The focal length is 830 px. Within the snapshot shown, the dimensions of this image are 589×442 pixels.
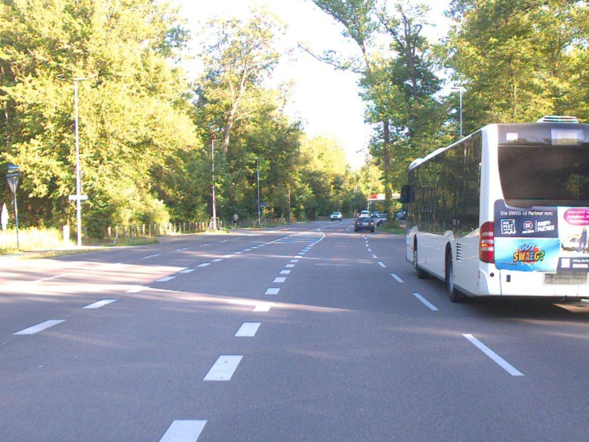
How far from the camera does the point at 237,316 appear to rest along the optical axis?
1280 centimetres

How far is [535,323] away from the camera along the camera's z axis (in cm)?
1202

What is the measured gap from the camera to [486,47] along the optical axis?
180 ft

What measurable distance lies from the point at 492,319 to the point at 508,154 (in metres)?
2.55

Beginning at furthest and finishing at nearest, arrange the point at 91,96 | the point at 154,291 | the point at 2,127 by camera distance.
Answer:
the point at 2,127
the point at 91,96
the point at 154,291

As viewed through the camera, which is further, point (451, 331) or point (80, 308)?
point (80, 308)

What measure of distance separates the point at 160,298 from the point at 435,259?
6.01 m

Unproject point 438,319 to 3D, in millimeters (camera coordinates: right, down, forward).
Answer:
(2199, 1429, 12618)

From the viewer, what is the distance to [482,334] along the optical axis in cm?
1084

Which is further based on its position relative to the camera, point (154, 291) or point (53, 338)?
point (154, 291)

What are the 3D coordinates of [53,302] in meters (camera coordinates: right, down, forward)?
(-4.17, 1.35, 14.80)

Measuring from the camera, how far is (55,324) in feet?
38.8

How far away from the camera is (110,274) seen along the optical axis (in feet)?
72.6

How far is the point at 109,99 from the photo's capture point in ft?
157

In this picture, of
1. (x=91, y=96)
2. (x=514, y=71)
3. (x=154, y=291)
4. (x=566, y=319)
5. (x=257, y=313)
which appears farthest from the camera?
(x=514, y=71)

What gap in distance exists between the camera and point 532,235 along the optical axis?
11.4m

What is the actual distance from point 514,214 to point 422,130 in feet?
214

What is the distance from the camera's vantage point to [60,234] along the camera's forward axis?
4903 cm

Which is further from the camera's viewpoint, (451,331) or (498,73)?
(498,73)

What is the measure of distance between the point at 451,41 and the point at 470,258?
57.1 metres

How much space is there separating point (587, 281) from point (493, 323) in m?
1.51

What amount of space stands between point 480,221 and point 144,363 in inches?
228

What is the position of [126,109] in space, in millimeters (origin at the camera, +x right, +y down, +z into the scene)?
(-9507, -6013, 47855)
